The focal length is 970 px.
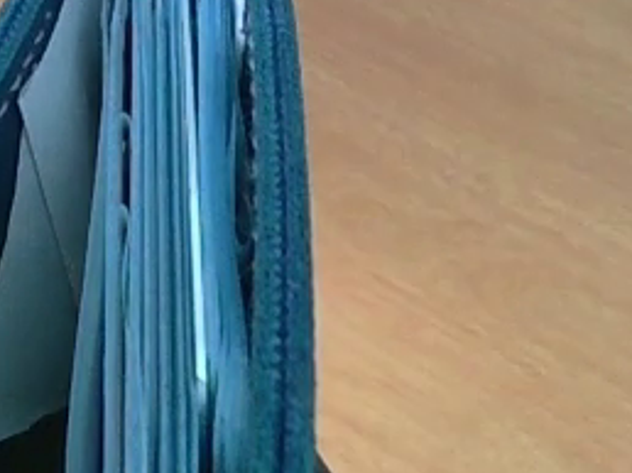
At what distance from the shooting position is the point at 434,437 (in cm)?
42.6

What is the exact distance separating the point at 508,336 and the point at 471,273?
31mm

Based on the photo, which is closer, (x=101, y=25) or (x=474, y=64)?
(x=101, y=25)

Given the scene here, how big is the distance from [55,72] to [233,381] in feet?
0.11

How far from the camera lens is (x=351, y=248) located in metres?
0.45

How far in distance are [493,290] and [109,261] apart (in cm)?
37.7

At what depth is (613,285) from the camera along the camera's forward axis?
442mm

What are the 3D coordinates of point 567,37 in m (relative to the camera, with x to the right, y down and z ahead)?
(0.118, -0.095, 0.472)

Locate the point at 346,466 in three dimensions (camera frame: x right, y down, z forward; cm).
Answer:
(1.2, 9.7, 42.3)

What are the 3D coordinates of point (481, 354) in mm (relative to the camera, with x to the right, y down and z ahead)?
(70, 50, 435)

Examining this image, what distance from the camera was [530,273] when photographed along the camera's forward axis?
444 mm

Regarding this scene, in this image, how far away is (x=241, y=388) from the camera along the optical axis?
0.249 feet

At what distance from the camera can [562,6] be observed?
0.48m

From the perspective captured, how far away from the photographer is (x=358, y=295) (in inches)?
17.37

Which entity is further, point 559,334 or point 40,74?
point 559,334

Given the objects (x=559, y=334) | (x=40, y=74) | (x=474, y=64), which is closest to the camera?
(x=40, y=74)

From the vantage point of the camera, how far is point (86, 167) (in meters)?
0.09

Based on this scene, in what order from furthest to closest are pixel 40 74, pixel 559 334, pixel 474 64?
pixel 474 64 > pixel 559 334 > pixel 40 74

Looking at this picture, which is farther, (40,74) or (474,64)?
(474,64)

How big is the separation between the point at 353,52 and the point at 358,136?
43mm

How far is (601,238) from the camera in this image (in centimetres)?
44.7
